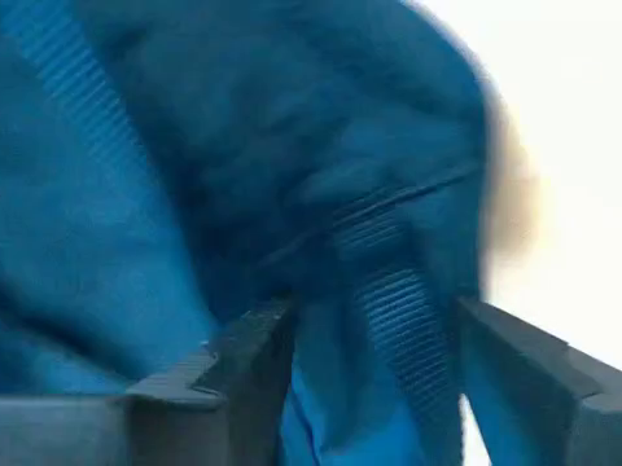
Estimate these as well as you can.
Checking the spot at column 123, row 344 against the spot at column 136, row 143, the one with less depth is the spot at column 136, row 143.
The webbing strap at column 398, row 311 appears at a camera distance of 10.7 centimeters.
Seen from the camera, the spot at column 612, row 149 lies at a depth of 10.2 centimeters.
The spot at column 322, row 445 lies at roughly 12.4 centimeters from the camera.
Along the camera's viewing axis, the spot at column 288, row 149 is 10.9 centimeters out.
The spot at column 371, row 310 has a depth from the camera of 10.9 centimeters.
